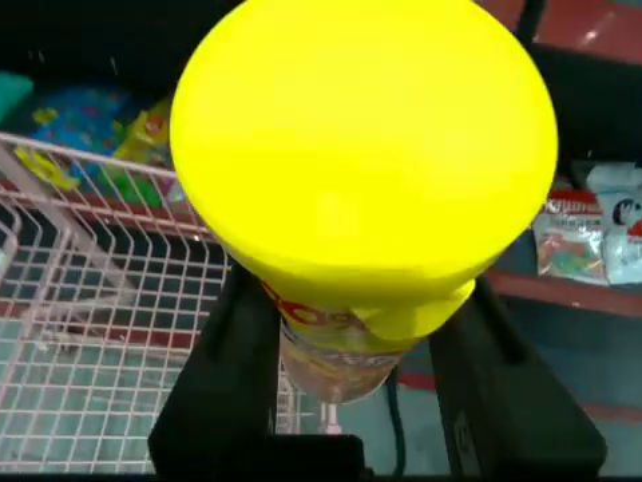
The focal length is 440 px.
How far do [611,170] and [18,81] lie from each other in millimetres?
1089

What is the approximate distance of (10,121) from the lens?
73.2 cm

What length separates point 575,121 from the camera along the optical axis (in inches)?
32.44

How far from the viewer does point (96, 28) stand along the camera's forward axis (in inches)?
29.45

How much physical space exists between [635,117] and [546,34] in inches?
22.60

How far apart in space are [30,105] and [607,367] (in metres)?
1.42

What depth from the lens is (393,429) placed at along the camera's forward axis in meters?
1.01

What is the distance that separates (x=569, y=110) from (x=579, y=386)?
0.69 m

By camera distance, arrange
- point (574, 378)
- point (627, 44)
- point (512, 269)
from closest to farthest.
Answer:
point (627, 44)
point (512, 269)
point (574, 378)

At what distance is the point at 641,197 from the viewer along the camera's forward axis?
31.35 inches

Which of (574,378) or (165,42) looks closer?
(165,42)

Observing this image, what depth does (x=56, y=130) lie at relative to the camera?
2.294 ft

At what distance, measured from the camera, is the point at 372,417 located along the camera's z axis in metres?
1.02

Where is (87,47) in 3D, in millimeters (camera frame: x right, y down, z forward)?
(-422, -349, 780)

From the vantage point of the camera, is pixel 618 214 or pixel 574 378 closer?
pixel 618 214

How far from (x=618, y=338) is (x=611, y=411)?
0.20 m

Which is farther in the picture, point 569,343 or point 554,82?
point 569,343

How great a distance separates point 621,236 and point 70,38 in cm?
103.1

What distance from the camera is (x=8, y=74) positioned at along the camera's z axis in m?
0.83

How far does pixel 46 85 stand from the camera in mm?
801

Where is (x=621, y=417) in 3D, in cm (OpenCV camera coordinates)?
(76.7, 45.0, 110.4)

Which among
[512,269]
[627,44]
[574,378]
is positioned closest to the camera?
[627,44]

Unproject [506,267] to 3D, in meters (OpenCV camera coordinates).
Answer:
(0.306, 0.044, 0.720)
